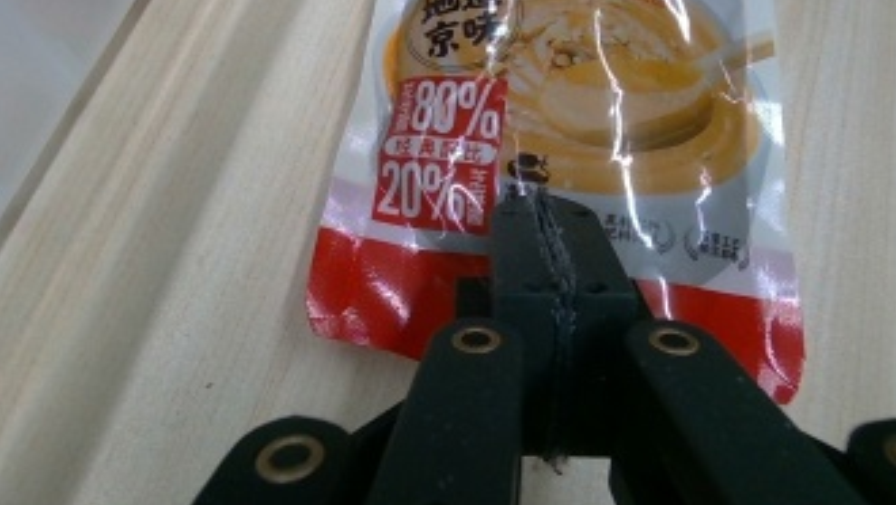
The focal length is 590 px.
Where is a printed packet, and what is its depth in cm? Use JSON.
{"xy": [571, 66], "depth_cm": 11.3}
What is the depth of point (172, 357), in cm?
10.4
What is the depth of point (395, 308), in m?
0.10
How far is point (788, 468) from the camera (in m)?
0.05
